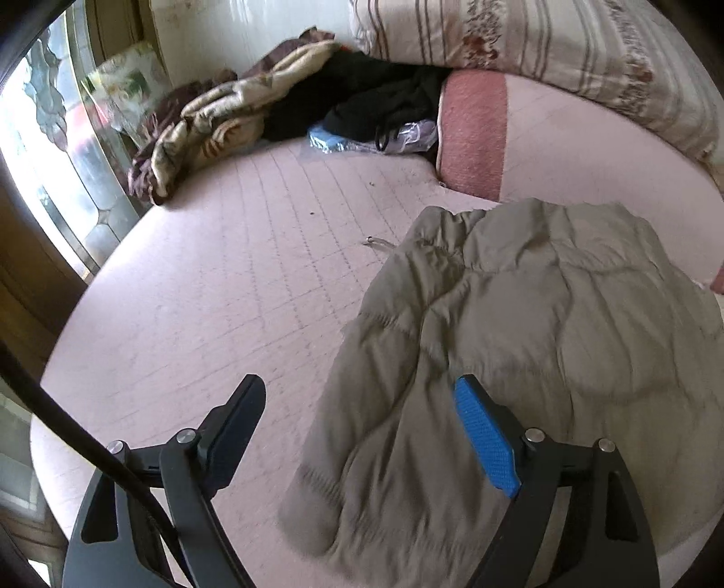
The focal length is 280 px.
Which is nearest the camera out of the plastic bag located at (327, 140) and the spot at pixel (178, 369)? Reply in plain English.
The plastic bag located at (327, 140) and the spot at pixel (178, 369) differ in depth, and the closer of them is the spot at pixel (178, 369).

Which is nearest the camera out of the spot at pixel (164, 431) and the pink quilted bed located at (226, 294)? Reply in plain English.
The spot at pixel (164, 431) and the pink quilted bed located at (226, 294) differ in depth, and the closer of them is the spot at pixel (164, 431).

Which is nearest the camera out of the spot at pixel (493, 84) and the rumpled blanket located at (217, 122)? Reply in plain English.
The spot at pixel (493, 84) and the rumpled blanket located at (217, 122) differ in depth, and the closer of them is the spot at pixel (493, 84).

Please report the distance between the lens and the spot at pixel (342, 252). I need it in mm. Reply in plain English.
Looking through the camera, the spot at pixel (342, 252) is about 308 mm away.

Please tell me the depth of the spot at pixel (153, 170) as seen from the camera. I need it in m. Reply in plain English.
Along the camera's viewing axis, the spot at pixel (153, 170) is 0.37 m out.

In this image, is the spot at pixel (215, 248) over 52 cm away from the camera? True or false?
False.

